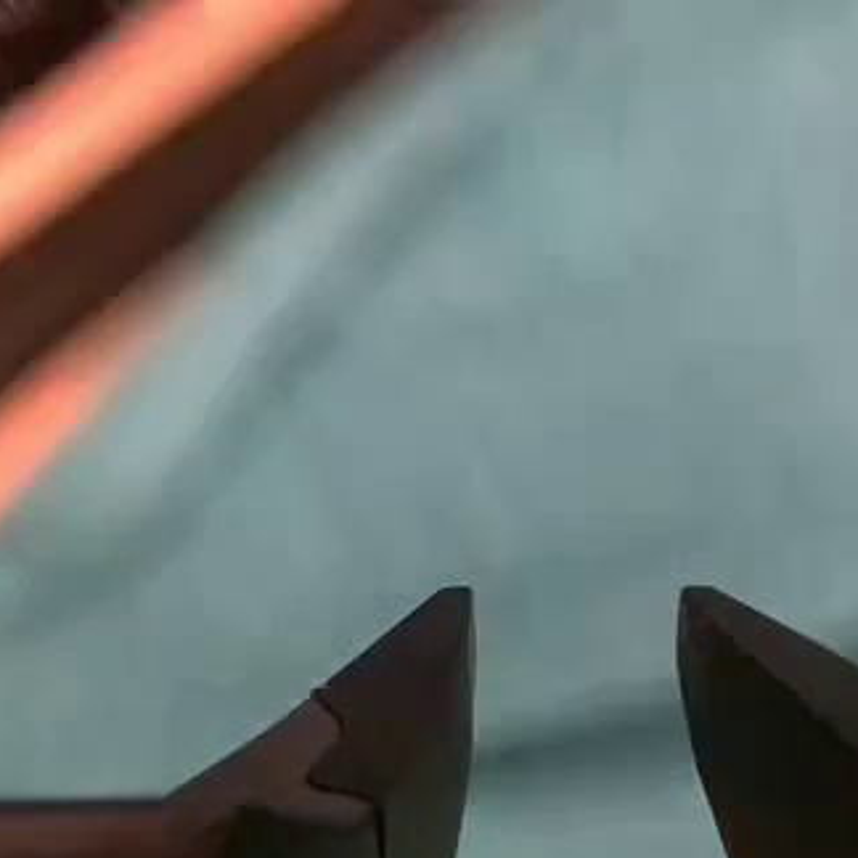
Seen from the wrist camera, the cloth near <575, 636> sits off the gripper axis vertically, at 3 cm down.
Along the camera's viewing axis, the cloth near <575, 636> is 18 cm out.
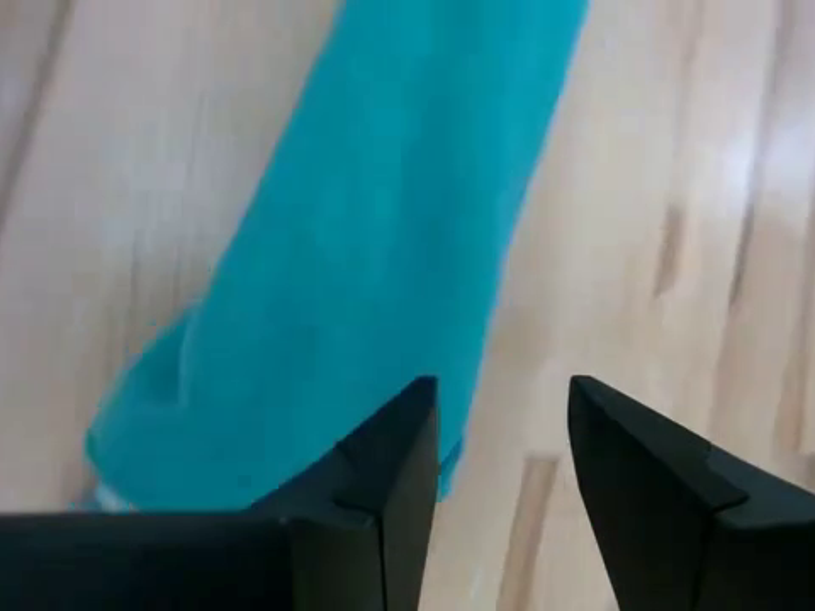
Along the camera's viewing axis, the towel near <370, 255> is 17 cm out.
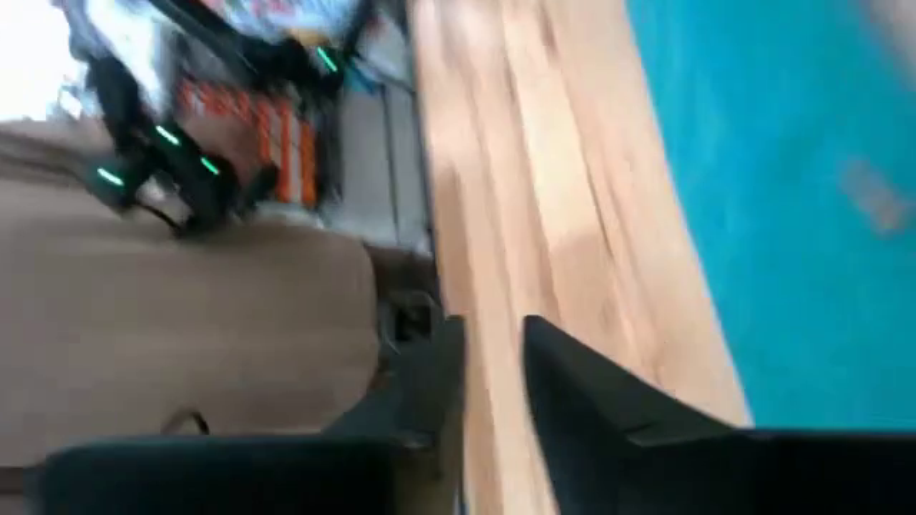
Along the camera's viewing axis, the towel near <773, 186> is 18 cm out.
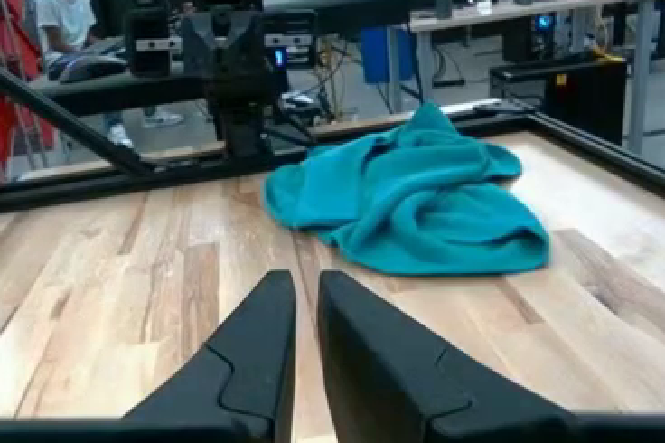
Along the camera's viewing axis, the towel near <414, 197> is 52 cm out.
